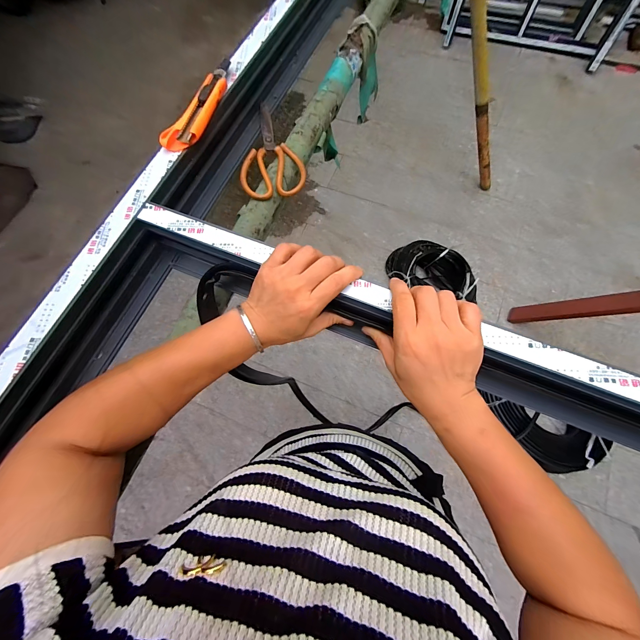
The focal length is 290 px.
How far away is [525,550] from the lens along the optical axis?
255mm

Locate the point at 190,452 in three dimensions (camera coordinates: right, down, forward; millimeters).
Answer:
(-590, 605, 1307)

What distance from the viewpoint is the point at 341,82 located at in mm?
536

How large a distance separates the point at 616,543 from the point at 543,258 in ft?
4.336

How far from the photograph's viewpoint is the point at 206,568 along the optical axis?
0.200 m

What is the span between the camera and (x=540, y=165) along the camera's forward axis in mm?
1939

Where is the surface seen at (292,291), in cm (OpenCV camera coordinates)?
(-2.9, -3.0, 29.9)

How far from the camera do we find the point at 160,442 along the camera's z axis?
1.504 m

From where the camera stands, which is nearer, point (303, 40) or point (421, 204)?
point (303, 40)

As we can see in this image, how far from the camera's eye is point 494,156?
183.4 cm

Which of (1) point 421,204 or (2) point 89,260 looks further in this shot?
(1) point 421,204

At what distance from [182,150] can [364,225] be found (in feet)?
4.688

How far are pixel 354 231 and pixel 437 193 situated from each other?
1.908ft

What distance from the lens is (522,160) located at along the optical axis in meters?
1.930

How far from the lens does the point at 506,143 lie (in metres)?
1.972

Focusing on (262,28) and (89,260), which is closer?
(89,260)

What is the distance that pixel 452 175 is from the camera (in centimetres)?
177.5

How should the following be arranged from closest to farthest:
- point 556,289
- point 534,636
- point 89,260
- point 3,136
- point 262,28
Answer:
1. point 534,636
2. point 89,260
3. point 262,28
4. point 556,289
5. point 3,136

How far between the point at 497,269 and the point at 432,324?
5.102 ft

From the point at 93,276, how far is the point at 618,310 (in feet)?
5.452

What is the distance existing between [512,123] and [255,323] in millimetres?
2589

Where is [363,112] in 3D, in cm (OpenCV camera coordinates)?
(10.3, -49.0, 67.5)

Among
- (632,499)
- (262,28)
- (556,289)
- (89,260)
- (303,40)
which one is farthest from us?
(556,289)
